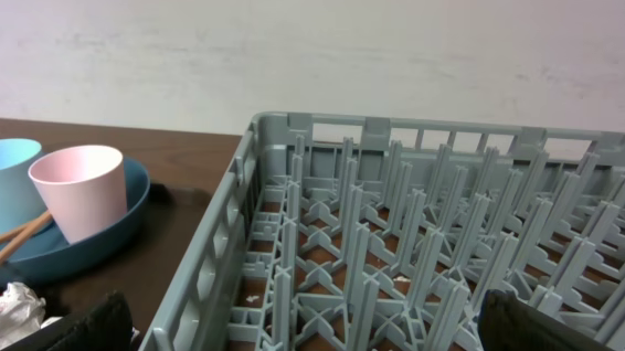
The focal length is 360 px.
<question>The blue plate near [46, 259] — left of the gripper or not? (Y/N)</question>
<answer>Y</answer>
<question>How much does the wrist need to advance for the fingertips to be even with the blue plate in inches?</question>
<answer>6.3</answer>
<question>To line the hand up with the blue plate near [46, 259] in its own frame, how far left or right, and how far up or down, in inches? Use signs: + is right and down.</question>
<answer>(-7.9, 3.8)</answer>
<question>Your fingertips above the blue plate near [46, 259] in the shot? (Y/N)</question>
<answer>N</answer>
